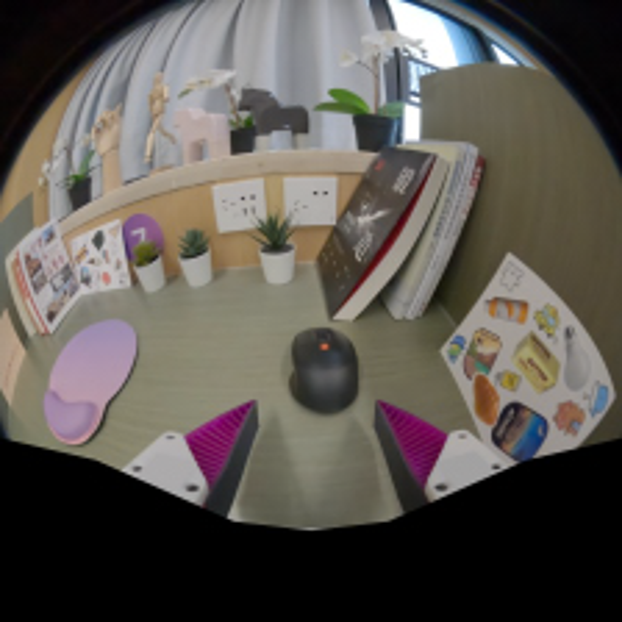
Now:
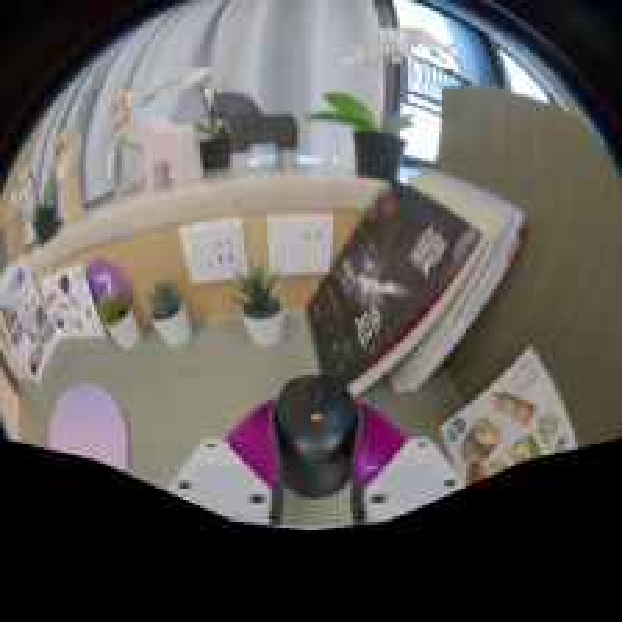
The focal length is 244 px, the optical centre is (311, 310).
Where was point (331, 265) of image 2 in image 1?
[337, 219]
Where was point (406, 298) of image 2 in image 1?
[389, 214]
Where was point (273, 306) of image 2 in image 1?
[286, 247]
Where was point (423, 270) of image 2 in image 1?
[400, 192]
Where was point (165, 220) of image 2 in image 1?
[201, 180]
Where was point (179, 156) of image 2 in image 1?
[213, 135]
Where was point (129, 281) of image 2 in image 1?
[162, 234]
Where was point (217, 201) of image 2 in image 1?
[245, 164]
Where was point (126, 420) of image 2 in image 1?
[140, 342]
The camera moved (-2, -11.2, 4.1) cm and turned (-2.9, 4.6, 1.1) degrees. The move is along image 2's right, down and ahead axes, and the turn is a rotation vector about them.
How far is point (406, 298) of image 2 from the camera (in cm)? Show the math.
In image 1: (389, 214)
Lens distortion: too large to triangulate
Estimated depth ≈ 21.0 cm
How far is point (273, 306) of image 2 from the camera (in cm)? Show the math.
In image 1: (286, 247)
Lens distortion: small
With the camera's turn undone = (286, 247) rotated by (2.9, -4.6, -1.1) degrees = (264, 233)
Shift in y = 233 - 306 = -73 px
Pixels from centre = 233 - 310 = -77 px
Depth = (focal length · move down - pixels from centre · move ahead) / shift = (244 · (-11.2) - (-77) · 4.1) / (-73) = (-2732.8 - (-315.7)) / (-73) = -2417.1 / (-73) = 33.1 cm
